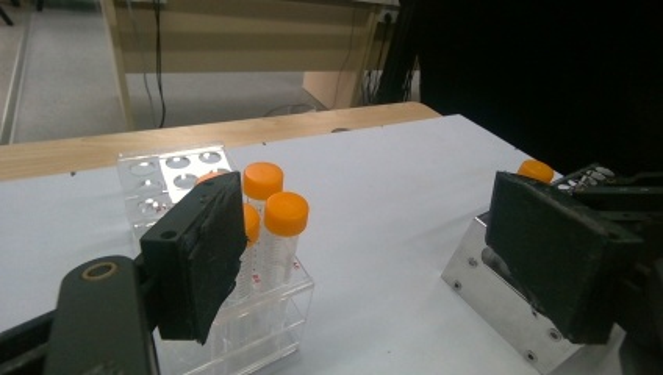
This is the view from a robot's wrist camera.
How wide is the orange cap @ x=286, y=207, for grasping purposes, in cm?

It's about 1.9 centimeters across.

